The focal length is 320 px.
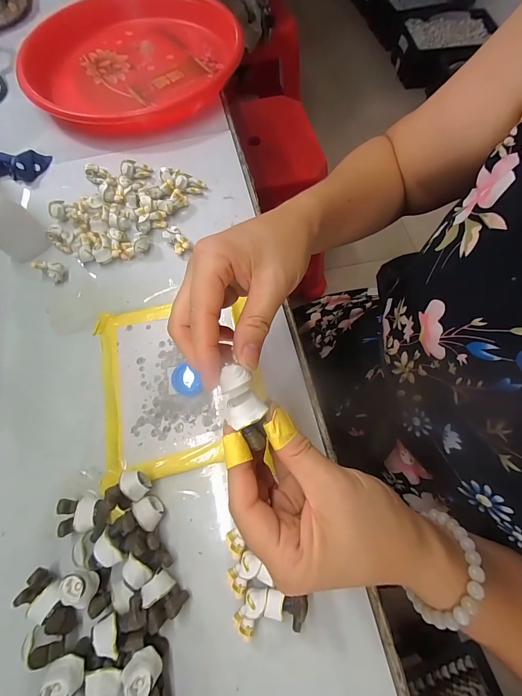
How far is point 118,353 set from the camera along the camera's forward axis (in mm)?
292

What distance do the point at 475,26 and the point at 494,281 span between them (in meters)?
2.343

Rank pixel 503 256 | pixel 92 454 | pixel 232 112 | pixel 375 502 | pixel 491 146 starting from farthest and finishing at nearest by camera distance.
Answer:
pixel 232 112 → pixel 92 454 → pixel 491 146 → pixel 503 256 → pixel 375 502

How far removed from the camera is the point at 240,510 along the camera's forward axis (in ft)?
0.533

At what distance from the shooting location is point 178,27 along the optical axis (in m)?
0.452

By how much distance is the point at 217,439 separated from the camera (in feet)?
0.864

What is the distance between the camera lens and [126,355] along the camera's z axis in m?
0.291

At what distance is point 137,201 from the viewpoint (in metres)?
0.337

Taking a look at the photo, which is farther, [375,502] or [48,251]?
[48,251]

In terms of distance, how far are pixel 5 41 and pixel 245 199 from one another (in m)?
0.500

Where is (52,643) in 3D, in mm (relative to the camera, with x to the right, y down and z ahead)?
(-130, 182, 217)

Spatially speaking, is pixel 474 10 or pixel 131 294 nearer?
pixel 131 294

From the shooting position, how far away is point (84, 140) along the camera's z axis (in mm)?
391

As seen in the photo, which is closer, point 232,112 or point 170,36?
point 170,36

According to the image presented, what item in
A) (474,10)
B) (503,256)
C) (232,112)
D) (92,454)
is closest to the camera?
(503,256)

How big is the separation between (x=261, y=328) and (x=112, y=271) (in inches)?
8.57

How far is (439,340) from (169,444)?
0.223 m

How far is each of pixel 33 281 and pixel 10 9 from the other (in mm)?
519

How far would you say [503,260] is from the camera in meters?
0.184

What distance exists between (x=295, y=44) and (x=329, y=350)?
117.0cm

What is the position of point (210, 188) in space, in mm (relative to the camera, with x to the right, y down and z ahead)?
(-60, -187, 354)

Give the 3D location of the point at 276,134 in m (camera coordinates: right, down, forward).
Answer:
(0.035, -0.514, 0.720)

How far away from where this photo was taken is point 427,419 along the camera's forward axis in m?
0.251
